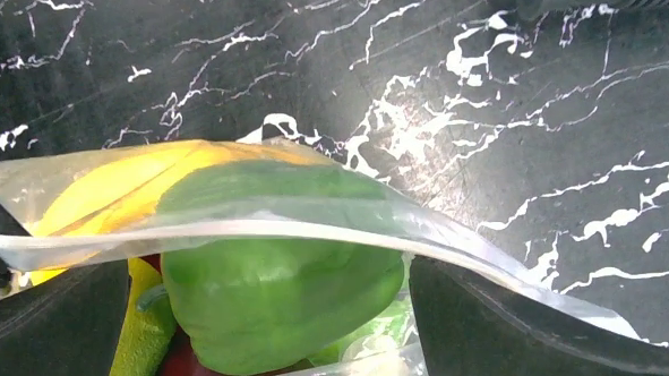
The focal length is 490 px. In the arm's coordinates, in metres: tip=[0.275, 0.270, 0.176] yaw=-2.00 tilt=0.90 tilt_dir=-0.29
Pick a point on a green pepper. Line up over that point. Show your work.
Green pepper: at (272, 296)
Spot straight below the gripper: (268, 253)
Error right in the picture ≈ 0.000 m
Error up in the picture ≈ -0.013 m
Picture right, in the arm's axes = (cos(yaw), sin(yaw)) = (cos(-2.00), sin(-2.00)) = (-0.416, -0.909)
Picture up, in the arm's axes = (-sin(yaw), cos(yaw)) = (0.909, -0.416)
Move = error right × picture right + error up × picture up = 0.000 × (-0.416, -0.909) + (-0.013) × (0.909, -0.416) = (-0.012, 0.005) m
Goal = tip + move = (0.275, 0.270) + (-0.012, 0.005) = (0.263, 0.275) m
Length of the move = √((-0.012)² + 0.005²) = 0.013 m
Lined up before the move (within 0.02 m)? 0.013 < 0.02, so yes
